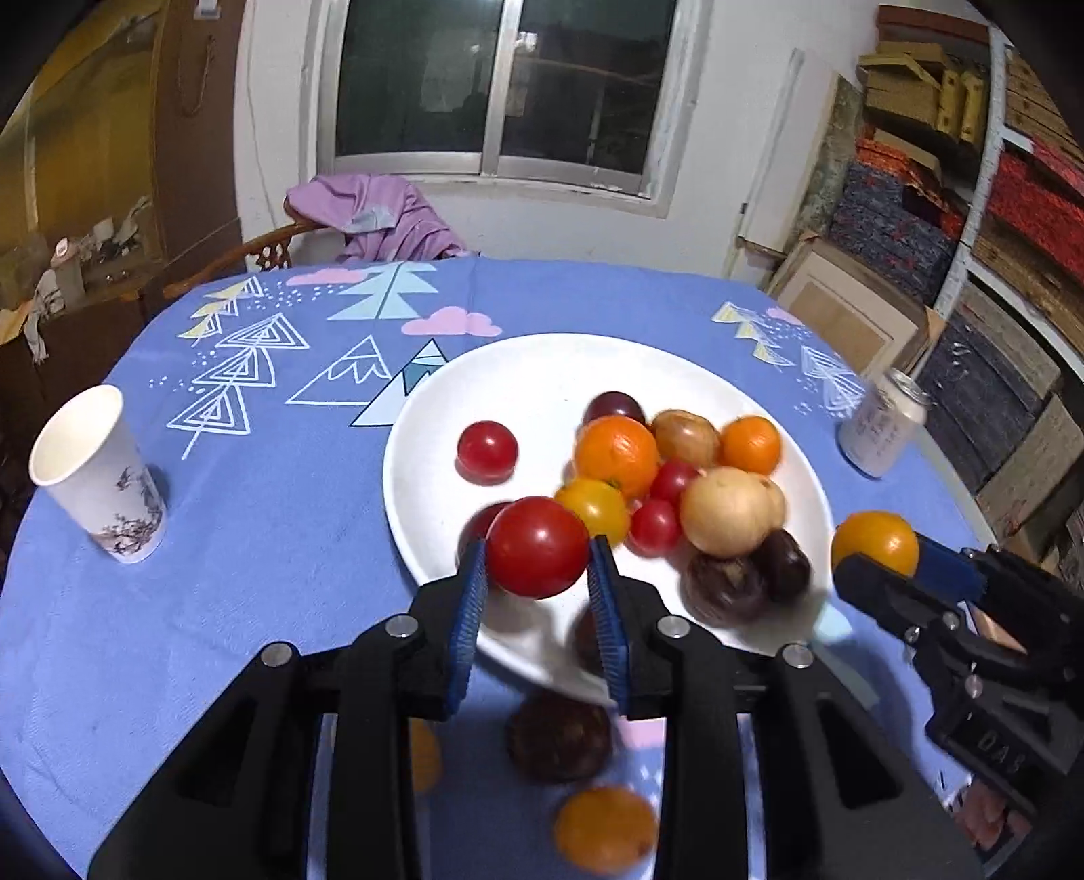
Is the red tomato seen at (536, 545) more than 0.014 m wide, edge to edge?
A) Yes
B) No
A
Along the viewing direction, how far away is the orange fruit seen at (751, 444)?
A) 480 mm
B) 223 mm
B
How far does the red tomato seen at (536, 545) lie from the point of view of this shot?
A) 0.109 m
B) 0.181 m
A
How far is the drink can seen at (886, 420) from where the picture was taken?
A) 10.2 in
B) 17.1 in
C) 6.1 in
A
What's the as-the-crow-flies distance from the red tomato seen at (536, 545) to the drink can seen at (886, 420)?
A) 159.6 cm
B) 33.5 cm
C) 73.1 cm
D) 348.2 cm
B
